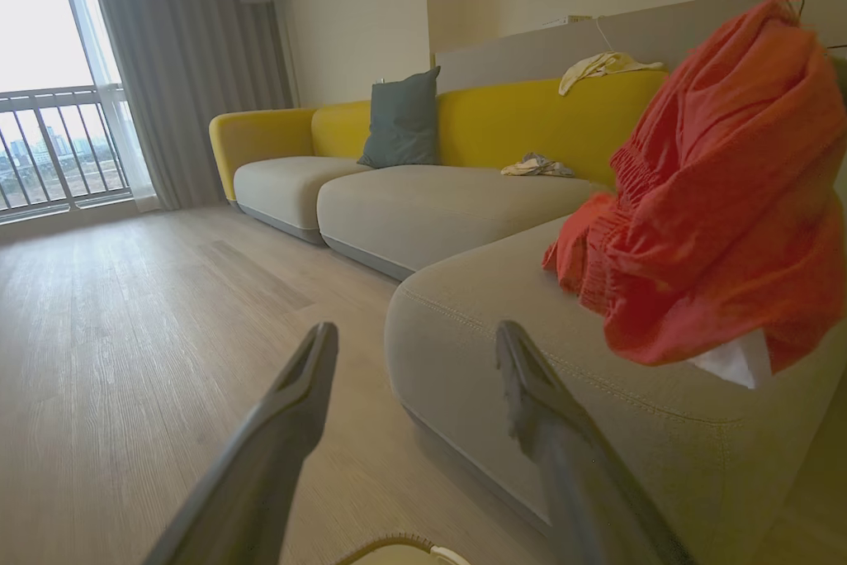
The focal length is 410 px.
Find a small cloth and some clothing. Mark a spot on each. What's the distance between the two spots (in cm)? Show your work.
Small cloth: at (535, 166), depth ≈ 133.4 cm
Clothing: at (700, 257), depth ≈ 16.3 cm
Difference in the image plane ≈ 45.3 cm
Depth difference = 133.4 - 16.3 = 117.1 cm
Straight-line distance = √(difference in the image plane² + depth difference²) = √(45.3² + 117.1²) = 125.6 cm
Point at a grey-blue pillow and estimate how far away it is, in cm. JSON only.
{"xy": [403, 126], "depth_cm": 183.5}
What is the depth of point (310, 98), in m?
3.16
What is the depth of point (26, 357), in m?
1.20
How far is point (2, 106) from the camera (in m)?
2.34
